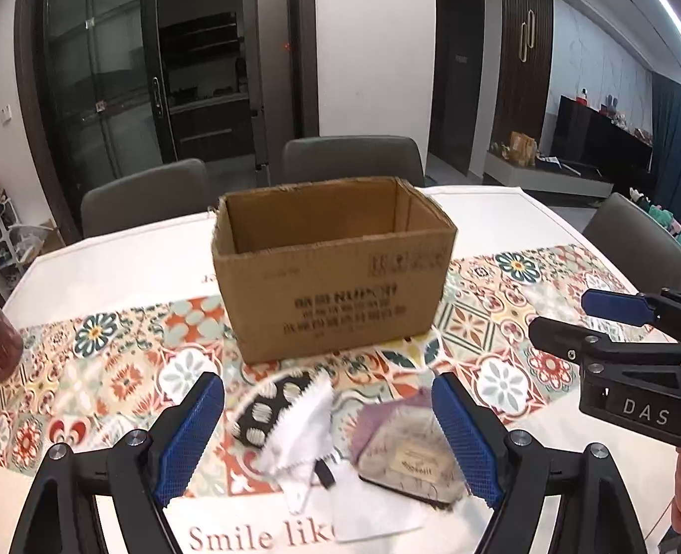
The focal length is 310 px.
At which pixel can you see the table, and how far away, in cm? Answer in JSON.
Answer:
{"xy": [147, 265], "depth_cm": 49.3}

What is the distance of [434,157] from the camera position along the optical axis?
3329 millimetres

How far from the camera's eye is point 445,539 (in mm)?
187

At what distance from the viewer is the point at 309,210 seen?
388 millimetres

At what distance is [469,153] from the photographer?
9.209ft

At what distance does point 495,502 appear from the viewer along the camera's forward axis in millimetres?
54

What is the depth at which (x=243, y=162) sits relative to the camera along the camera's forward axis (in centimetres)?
307.3

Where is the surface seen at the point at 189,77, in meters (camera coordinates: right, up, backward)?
(-1.635, 2.263, -2.580)

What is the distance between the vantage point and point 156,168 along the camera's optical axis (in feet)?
2.016

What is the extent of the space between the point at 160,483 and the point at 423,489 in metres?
0.243

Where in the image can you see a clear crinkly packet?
(408, 457)

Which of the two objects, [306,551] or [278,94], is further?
[278,94]

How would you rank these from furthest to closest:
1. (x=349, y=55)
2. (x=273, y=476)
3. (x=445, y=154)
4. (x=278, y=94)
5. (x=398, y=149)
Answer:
1. (x=445, y=154)
2. (x=278, y=94)
3. (x=349, y=55)
4. (x=398, y=149)
5. (x=273, y=476)

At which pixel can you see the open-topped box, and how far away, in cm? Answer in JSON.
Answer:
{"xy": [334, 275], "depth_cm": 27.7}

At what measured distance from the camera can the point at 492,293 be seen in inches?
17.25

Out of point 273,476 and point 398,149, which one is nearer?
point 273,476

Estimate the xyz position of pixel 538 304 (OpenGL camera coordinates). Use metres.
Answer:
(0.320, -0.040, -0.419)

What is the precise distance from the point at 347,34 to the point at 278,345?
4.578ft

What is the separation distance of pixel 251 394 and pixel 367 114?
1436 millimetres

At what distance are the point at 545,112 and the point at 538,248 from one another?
2797 millimetres

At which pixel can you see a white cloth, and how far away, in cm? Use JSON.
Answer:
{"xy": [304, 434], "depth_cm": 25.0}
